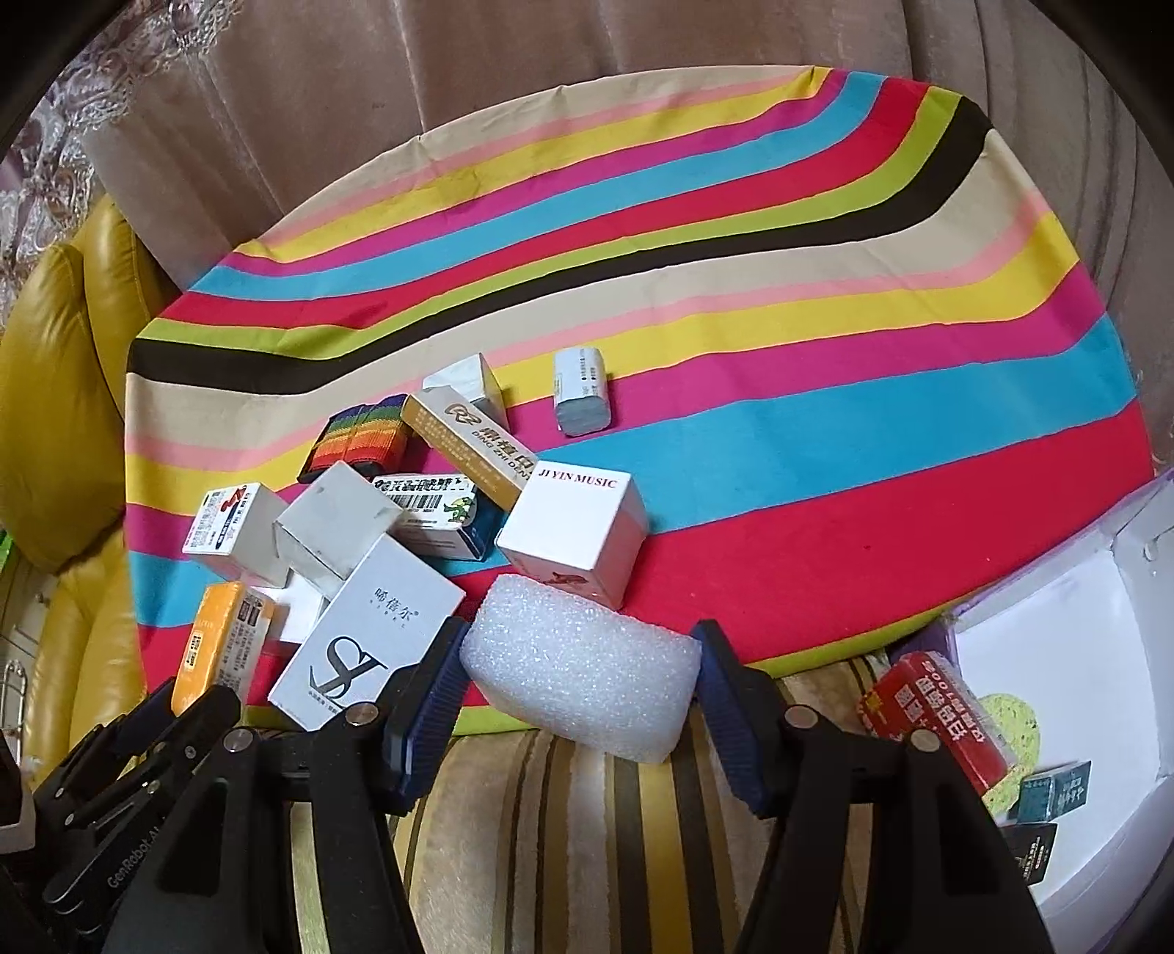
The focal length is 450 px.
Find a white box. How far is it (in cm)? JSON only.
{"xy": [577, 528], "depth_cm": 15.8}
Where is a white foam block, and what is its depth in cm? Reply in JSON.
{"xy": [580, 671], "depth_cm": 10.2}
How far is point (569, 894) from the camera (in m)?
0.092
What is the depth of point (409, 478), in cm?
22.2
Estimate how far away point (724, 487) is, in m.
0.196
